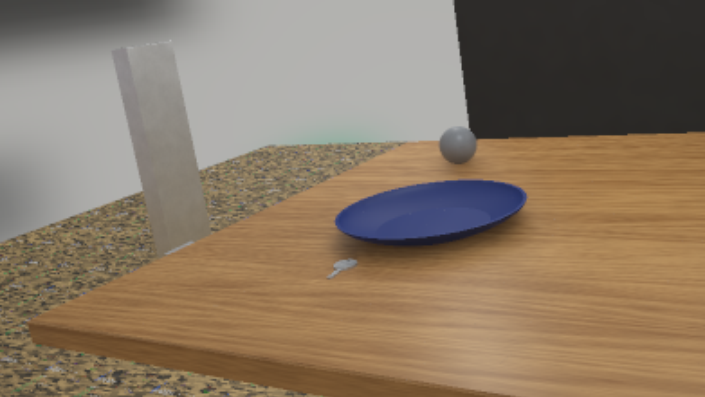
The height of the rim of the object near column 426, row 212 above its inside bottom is 0.026 m.
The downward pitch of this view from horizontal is 14 deg.
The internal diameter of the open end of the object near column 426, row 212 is 0.243 m.
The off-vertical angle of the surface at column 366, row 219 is 65 deg.
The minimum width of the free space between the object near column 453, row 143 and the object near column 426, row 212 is 0.190 m.
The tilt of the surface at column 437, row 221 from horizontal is 0 deg.
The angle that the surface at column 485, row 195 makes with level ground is 27 deg.
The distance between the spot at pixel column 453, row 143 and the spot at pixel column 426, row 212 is 0.260 m.
